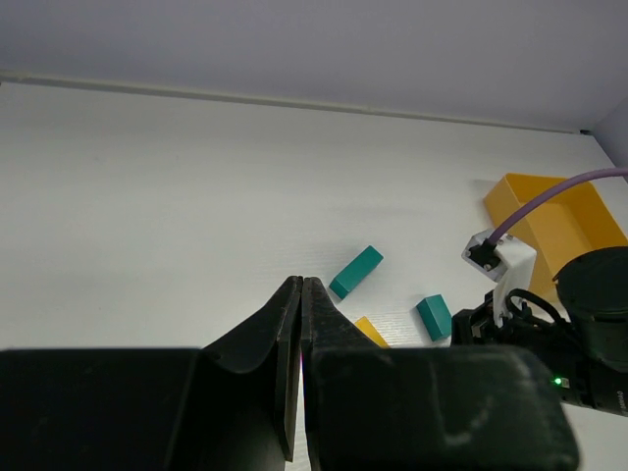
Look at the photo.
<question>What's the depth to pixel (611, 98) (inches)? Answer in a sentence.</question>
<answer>Pixel (611, 98) lies at roughly 31.2 in from the camera.</answer>
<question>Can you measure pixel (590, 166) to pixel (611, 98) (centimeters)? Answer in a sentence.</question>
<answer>As the crow flies, pixel (590, 166) to pixel (611, 98) is 15.7 cm.</answer>
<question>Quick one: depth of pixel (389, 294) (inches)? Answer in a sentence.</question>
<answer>The range from the camera to pixel (389, 294) is 19.3 in.</answer>
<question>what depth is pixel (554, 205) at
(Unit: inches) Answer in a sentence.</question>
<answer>In camera coordinates, pixel (554, 205) has a depth of 26.6 in.</answer>
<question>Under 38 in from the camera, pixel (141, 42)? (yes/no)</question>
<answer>yes</answer>
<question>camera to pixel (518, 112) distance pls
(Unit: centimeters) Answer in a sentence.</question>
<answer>In this image, the depth of pixel (518, 112) is roughly 79.3 cm.</answer>
